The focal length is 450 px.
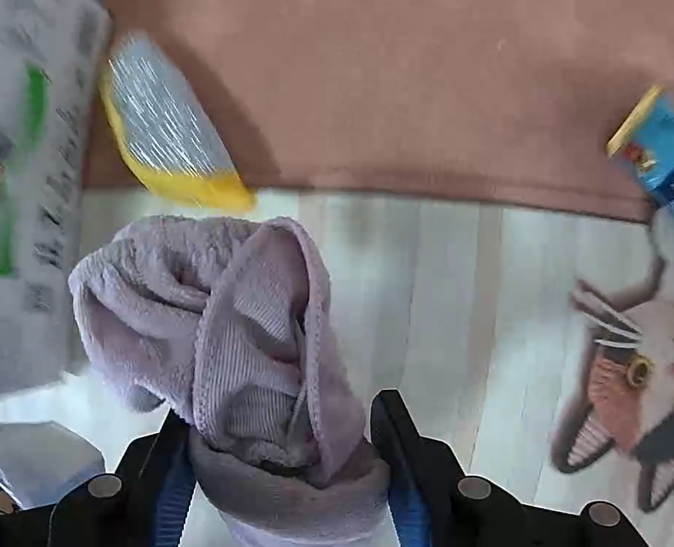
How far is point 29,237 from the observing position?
7.25 inches

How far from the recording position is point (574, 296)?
182 millimetres

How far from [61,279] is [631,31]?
332 mm

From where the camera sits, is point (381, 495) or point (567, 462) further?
point (567, 462)

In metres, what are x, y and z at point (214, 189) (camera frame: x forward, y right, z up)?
(0.194, -0.053, 0.037)

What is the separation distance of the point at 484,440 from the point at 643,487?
9.8 cm

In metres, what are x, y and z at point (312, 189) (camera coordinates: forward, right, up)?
(0.203, -0.011, 0.038)

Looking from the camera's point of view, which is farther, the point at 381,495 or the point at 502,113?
the point at 502,113

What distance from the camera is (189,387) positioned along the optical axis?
0.09 meters

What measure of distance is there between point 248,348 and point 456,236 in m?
0.13

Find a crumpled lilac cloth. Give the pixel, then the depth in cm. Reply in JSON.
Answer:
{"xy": [233, 315], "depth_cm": 9.3}

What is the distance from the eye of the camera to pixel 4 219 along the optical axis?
0.542 ft

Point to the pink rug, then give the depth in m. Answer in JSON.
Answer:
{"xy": [439, 43], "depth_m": 0.192}

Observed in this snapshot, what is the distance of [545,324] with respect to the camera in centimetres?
18.5

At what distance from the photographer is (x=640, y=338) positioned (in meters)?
0.18

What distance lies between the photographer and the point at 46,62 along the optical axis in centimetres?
17.4

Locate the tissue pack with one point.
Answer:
[20,458]

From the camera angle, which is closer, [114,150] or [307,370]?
[307,370]

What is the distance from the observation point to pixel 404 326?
0.643 feet

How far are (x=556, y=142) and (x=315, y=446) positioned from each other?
168 millimetres
